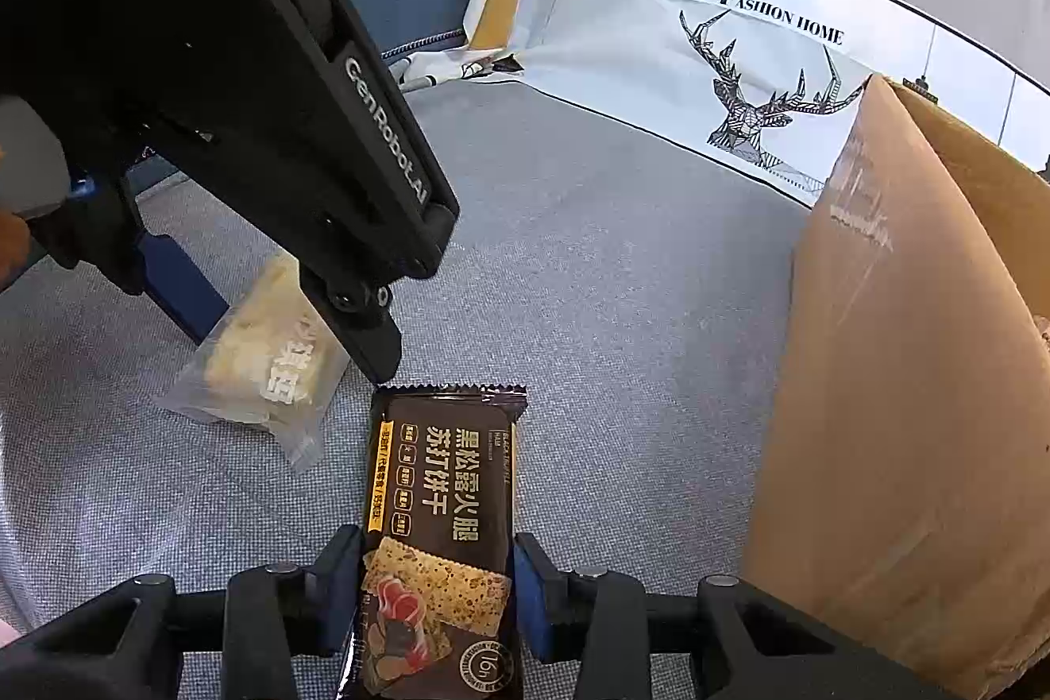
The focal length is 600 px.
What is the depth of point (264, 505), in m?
0.167
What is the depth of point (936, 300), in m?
0.100
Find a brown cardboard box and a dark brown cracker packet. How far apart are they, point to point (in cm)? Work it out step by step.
Brown cardboard box: pixel (917, 504), depth ≈ 8.5 cm
Dark brown cracker packet: pixel (441, 447), depth ≈ 14.4 cm
Gap across the image ≈ 9.1 cm
Depth gap = 14.4 - 8.5 = 5.9 cm
Distance = √(gap across the image² + depth gap²) = √(9.1² + 5.9²) = 10.8 cm
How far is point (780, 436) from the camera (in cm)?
20.1
